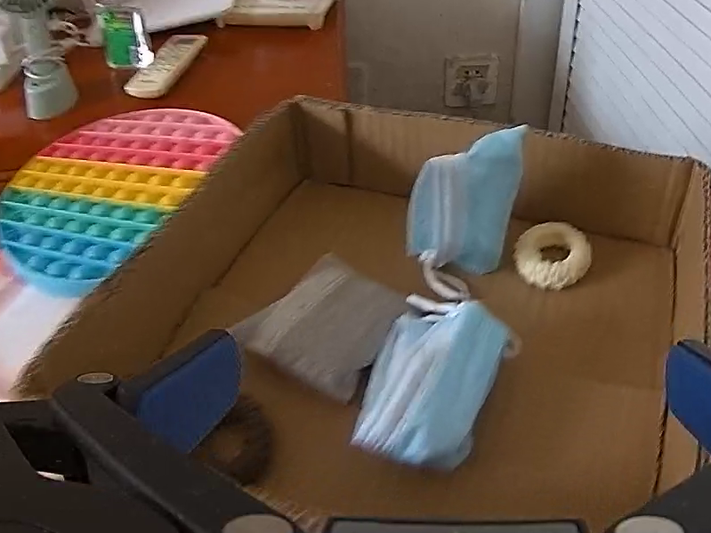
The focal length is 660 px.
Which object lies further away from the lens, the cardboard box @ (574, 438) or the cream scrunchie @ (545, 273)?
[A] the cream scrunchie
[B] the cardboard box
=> A
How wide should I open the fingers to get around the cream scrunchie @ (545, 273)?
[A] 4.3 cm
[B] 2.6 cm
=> A
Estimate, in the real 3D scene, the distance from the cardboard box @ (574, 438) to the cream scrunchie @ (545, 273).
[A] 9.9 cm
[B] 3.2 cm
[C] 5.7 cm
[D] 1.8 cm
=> A
